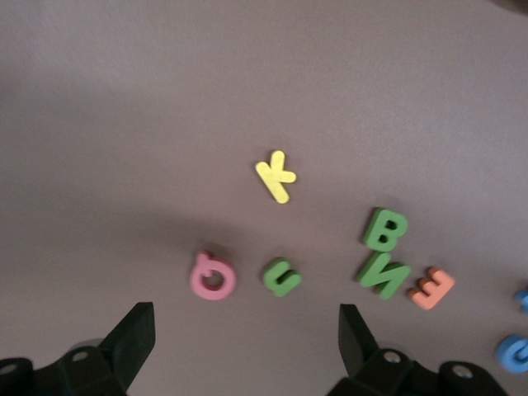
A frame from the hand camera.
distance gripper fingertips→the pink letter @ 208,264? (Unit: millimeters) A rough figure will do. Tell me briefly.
The fingertips are 80 millimeters from the pink letter @ 208,264.

